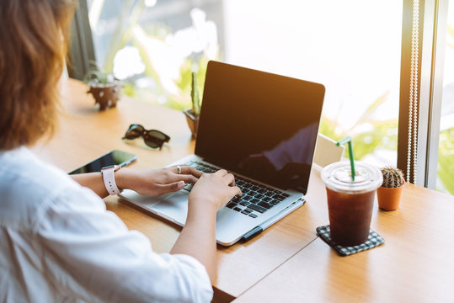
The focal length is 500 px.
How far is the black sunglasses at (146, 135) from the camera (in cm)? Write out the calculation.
Edges: (127, 129), (168, 142)
Physical size across the line of sight ≈ 13.3 cm
Size in the image = √((168 - 127)² + (142 - 129)²) = 43 px
Depth = focal length · physical size / size in the image = 500 · 13.3 / 43 = 154.7 cm
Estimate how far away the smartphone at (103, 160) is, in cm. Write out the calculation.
Edges: (68, 173), (136, 159)
Physical size across the line of sight ≈ 19.7 cm
Size in the image = √((136 - 68)² + (173 - 159)²) = 69 px
Depth = focal length · physical size / size in the image = 500 · 19.7 / 69 = 142.8 cm
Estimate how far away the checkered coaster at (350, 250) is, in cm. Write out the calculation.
Edges: (316, 233), (384, 241)
Physical size across the line of sight ≈ 13.5 cm
Size in the image = √((384 - 316)² + (241 - 233)²) = 68 px
Depth = focal length · physical size / size in the image = 500 · 13.5 / 68 = 99.3 cm
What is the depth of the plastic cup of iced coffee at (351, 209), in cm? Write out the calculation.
Edges: (347, 160), (347, 247)
Physical size across the line of sight ≈ 16.5 cm
Size in the image = 247 - 160 = 87 px
Depth = focal length · physical size / size in the image = 500 · 16.5 / 87 = 94.8 cm
